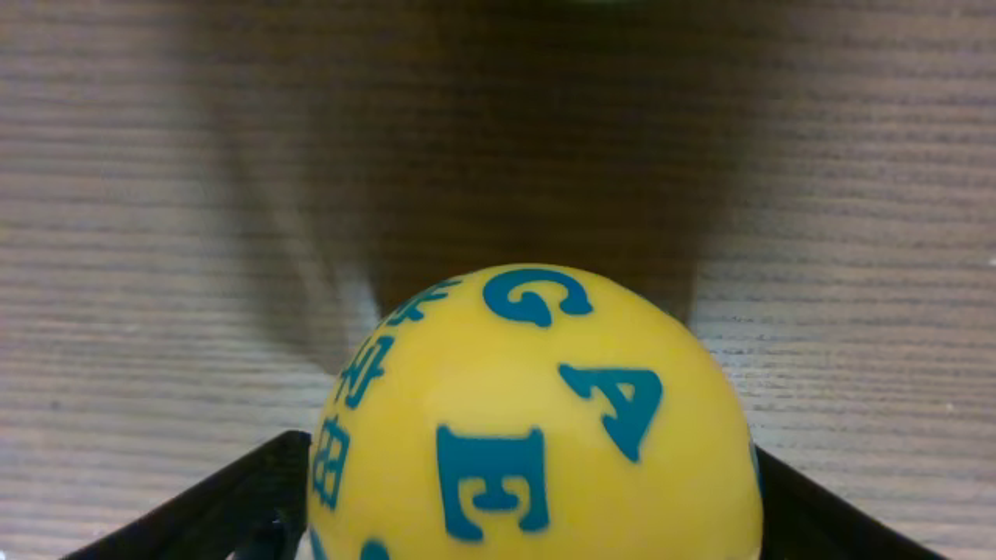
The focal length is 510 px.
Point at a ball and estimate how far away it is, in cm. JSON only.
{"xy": [534, 433], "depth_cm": 5.5}
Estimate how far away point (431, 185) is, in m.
0.092
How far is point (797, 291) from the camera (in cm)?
10.2
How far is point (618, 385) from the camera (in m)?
0.059
